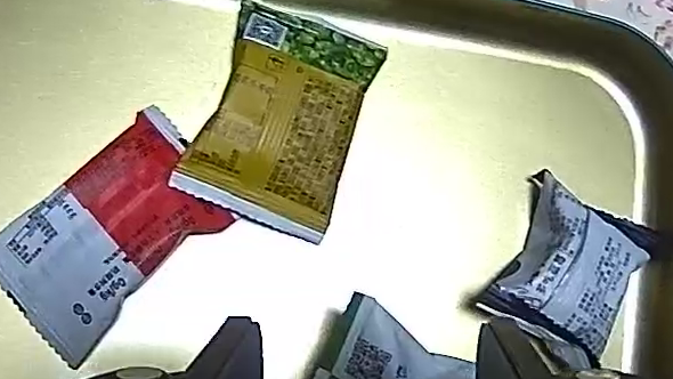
To end up at the yellow-and-green packet @ [284, 126], should the red-and-white packet @ [96, 234] be nudged left or right?
[A] left
[B] right
=> B
Judging by the photo, is the red-and-white packet @ [96, 234] more to the left or more to the right than the white-and-navy packet @ [575, 268]?
[A] left
[B] right
=> A
Is the yellow-and-green packet @ [284, 126] wider than a width of 2cm?
[A] No
[B] Yes
=> B
Picture-wise, does getting the yellow-and-green packet @ [284, 126] to the white-and-navy packet @ [575, 268] require moving it down or up?
[A] up
[B] down
=> B
in the photo, does the red-and-white packet @ [96, 234] have to go down or up to get to the yellow-and-green packet @ [284, 126]?
[A] down
[B] up
=> B
